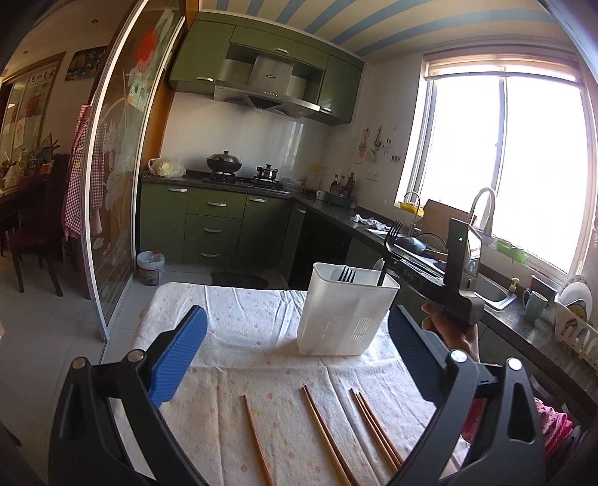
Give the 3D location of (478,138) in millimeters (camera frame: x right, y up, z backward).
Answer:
(1228, 726, -1065)

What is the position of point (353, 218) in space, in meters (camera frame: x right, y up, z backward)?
(0.351, 0.167, -1.397)

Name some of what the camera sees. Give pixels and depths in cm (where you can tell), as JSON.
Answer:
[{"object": "black fork", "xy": [345, 275]}, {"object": "dark kitchen counter", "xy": [523, 329]}, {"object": "dish rack", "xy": [575, 329]}, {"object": "floral tablecloth", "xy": [242, 329], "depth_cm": 40.7}, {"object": "white utensil caddy", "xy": [336, 317], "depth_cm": 35.0}, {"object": "bin", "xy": [150, 267], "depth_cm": 148.6}]

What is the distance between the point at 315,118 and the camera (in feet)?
7.25

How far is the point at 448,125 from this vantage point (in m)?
1.28

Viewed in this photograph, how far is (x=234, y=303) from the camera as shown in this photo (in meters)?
0.48

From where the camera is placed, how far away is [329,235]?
1.39 metres

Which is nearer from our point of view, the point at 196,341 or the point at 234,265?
the point at 196,341

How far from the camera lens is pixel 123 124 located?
87.3cm

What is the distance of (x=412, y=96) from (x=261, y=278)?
81.87 inches

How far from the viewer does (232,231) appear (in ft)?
6.15

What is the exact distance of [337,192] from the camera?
2.02 meters

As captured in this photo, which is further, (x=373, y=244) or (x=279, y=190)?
(x=279, y=190)

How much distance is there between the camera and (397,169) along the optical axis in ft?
5.27

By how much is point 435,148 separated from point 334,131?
1.23 m

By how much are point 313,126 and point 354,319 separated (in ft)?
8.00

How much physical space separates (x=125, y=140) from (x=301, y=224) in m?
1.40

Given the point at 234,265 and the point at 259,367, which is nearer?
the point at 259,367
